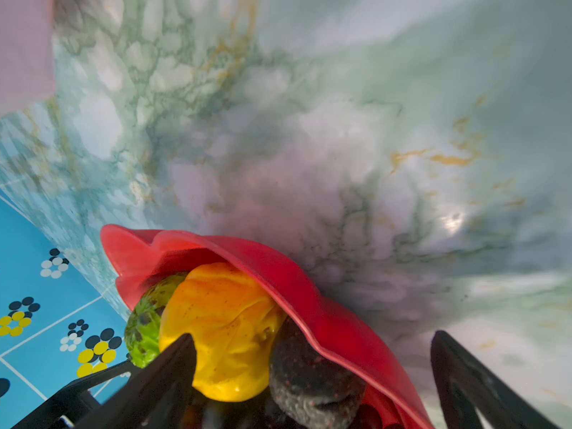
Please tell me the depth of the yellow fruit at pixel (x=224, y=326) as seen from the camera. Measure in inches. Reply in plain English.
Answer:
Relative to the camera, the yellow fruit at pixel (x=224, y=326) sits at a depth of 4.8 inches.
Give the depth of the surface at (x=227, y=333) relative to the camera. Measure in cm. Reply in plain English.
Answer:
The camera is separated from the surface at (x=227, y=333) by 12.0 centimetres.
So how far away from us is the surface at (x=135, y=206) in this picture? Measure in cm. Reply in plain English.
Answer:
From where the picture was taken, the surface at (x=135, y=206) is about 24.0 centimetres away.
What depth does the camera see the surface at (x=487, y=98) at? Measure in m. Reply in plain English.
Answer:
The distance between the lens and the surface at (x=487, y=98) is 0.063 metres.
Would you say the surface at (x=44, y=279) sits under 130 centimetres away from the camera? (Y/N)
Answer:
Y
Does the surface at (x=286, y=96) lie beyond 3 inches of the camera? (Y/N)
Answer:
Y
